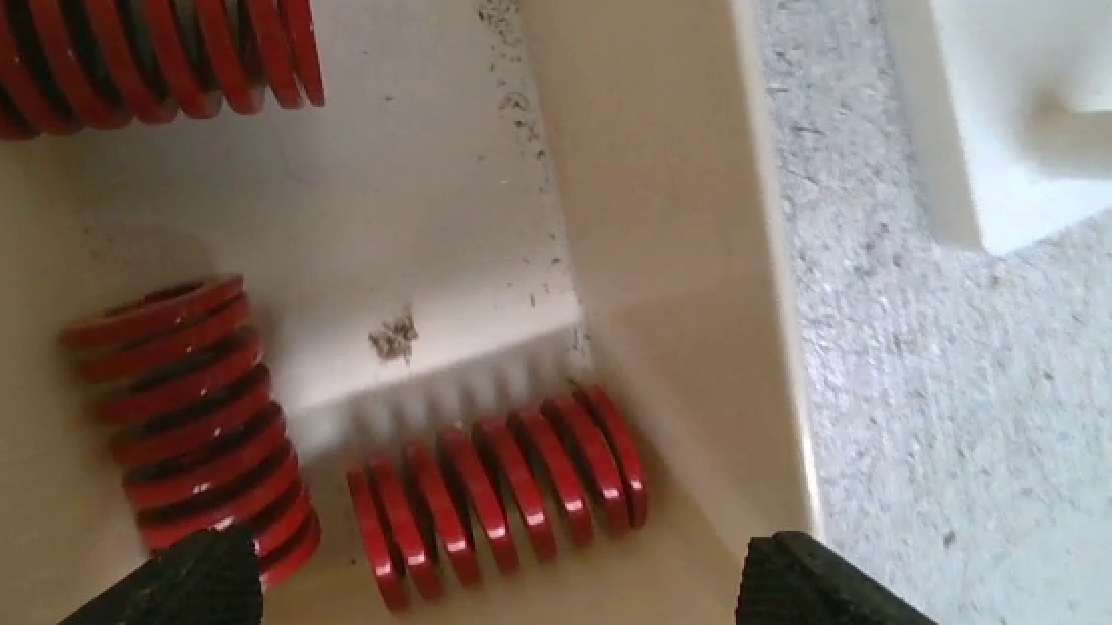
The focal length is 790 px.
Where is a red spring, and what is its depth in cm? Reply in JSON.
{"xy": [202, 451], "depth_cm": 13.0}
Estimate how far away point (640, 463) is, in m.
0.145
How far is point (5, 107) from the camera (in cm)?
11.7
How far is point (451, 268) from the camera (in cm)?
16.1
